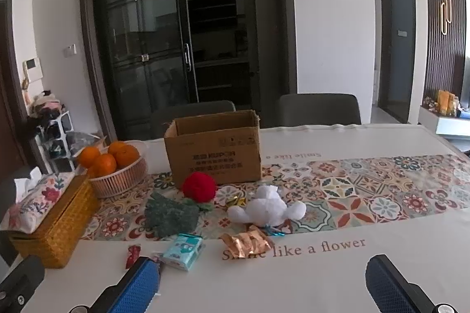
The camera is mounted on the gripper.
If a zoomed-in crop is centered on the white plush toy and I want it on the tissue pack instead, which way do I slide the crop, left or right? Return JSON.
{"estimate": "left"}
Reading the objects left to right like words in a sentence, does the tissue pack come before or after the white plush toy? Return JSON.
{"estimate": "before"}
